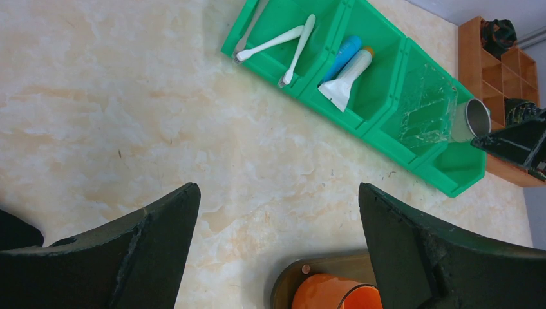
> What depth does the camera see the point at x=266, y=136 at? [millimetres] Tell me briefly.
Depth: 392mm.
> How far does the point at x=369, y=140 sit from the point at x=313, y=68? [millimetres] Answer in a sentence.
They're about 150mm apart.
> Which one's nearer, the point at x=512, y=213 or the point at x=348, y=43? Tell me briefly.
Should be the point at x=348, y=43.
> Guess how far the point at x=103, y=107 is from the lens. [millimetres] Tell me briefly.
About 306mm from the camera.
> Nearer to camera: the point at x=313, y=68, or the point at x=532, y=17? Answer in a sentence.
The point at x=313, y=68 is in front.
> Find the distance between the point at x=348, y=43 and the point at x=266, y=136. [millimetres] Tell me briefly.
Roughly 210mm in a straight line.
